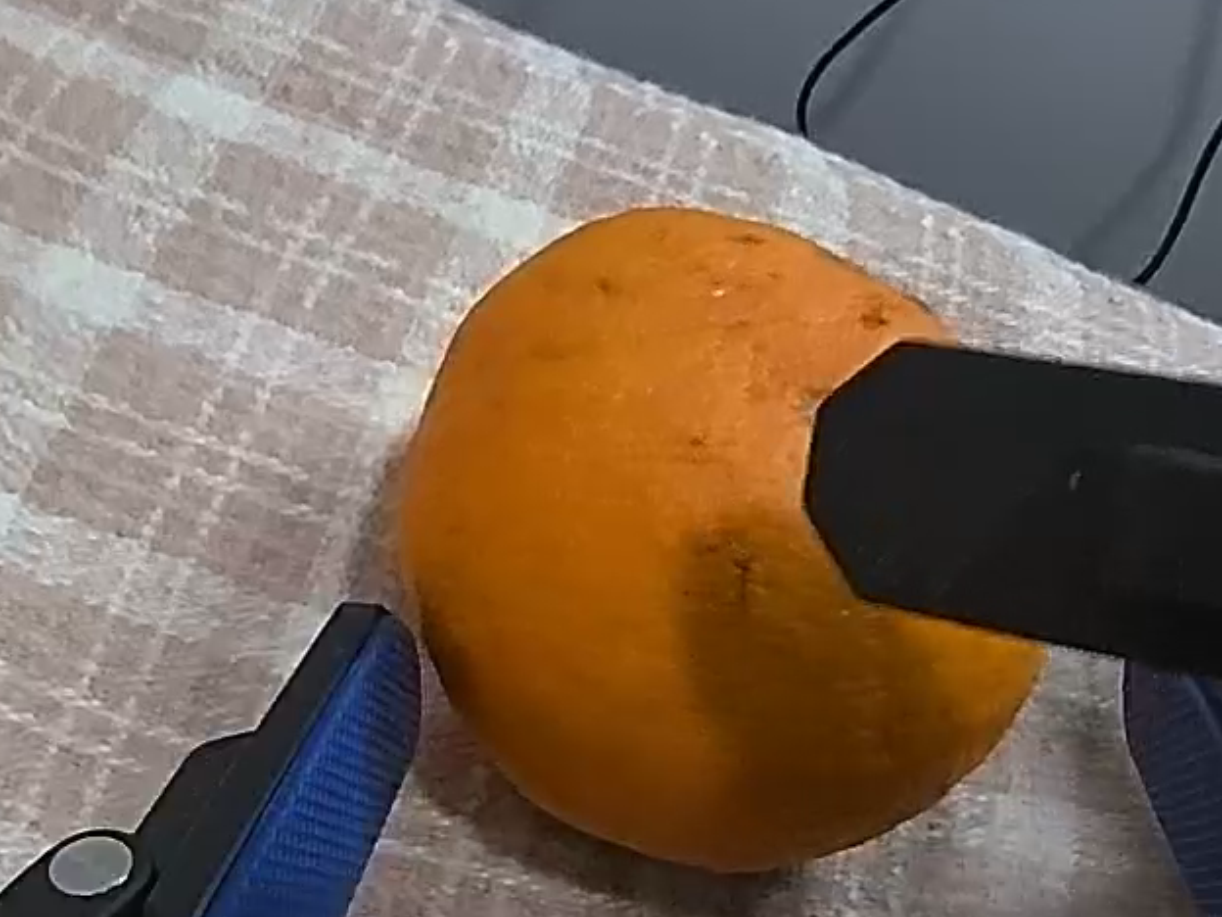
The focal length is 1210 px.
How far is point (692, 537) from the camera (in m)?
0.103
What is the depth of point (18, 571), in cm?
12.0
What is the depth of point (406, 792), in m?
0.126
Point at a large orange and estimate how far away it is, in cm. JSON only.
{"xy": [631, 606], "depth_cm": 10.2}
